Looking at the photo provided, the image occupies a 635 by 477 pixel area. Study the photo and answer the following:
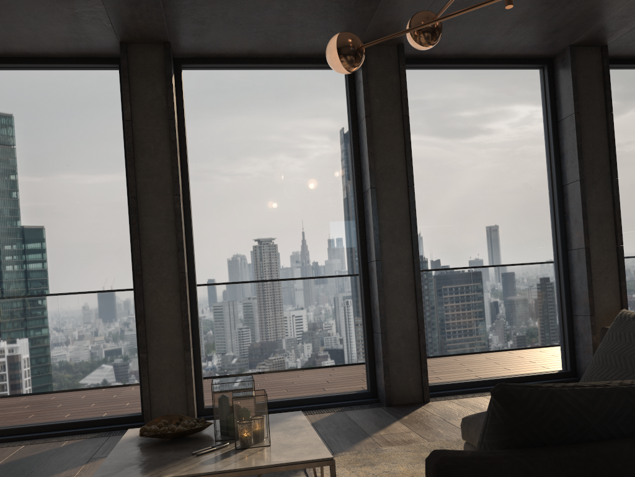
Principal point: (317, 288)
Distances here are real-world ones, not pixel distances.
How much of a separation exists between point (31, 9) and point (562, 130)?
14.5ft

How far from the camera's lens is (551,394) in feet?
2.94

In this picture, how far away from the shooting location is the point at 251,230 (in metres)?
4.65

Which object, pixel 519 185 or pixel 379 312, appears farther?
pixel 519 185

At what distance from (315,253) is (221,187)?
97 centimetres

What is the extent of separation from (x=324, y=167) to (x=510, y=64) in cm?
200

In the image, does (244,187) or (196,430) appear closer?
(196,430)

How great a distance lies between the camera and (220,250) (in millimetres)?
4605

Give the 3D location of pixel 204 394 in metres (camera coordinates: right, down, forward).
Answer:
(-0.94, 0.88, 4.56)

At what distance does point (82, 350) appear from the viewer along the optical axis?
4407 millimetres

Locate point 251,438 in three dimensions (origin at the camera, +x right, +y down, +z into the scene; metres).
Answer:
(-0.28, 0.64, 2.34)

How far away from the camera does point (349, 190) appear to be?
4.80 meters

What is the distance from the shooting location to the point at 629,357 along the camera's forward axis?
2.25 m

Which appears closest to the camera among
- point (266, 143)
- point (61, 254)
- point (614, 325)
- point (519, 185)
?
point (614, 325)

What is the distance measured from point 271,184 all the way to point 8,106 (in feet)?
7.09

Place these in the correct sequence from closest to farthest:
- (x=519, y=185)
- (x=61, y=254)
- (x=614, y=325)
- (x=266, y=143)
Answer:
(x=614, y=325)
(x=61, y=254)
(x=266, y=143)
(x=519, y=185)

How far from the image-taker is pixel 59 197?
4406 mm

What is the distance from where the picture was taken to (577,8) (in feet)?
13.8

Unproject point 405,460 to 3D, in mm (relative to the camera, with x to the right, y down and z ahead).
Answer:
(479, 935, 2987)

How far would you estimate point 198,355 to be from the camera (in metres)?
4.51

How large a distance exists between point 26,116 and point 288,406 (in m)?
3.17

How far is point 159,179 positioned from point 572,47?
3.78 m

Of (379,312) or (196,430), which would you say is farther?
(379,312)
